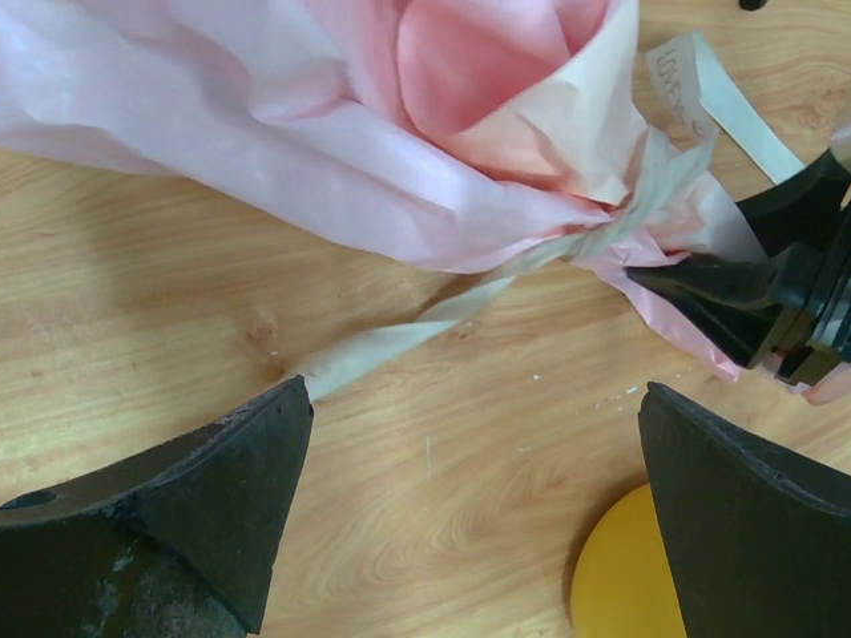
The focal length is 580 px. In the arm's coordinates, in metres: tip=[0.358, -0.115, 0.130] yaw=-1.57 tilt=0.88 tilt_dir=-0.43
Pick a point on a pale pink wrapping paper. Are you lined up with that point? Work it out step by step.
Pale pink wrapping paper: at (424, 125)
Going straight down, the gripper lands at: (352, 335)
Offset right in the image ≈ 0.021 m
Offset up in the image ≈ 0.086 m
Image right, in the arm's axes = (cos(yaw), sin(yaw)) = (cos(-1.57), sin(-1.57)) = (0.001, -1.000)
Image up, in the arm's axes = (-sin(yaw), cos(yaw)) = (1.000, 0.001)
Move = offset right * image right + offset up * image up = 0.021 * (0.001, -1.000) + 0.086 * (1.000, 0.001) = (0.086, -0.021) m
New position = tip + move = (0.358, -0.115) + (0.086, -0.021) = (0.444, -0.136) m
Distance to move = sqrt(0.086^2 + (-0.021)^2) = 0.089 m
Lined up (within 0.02 m)? 0.089 >= 0.02, so no
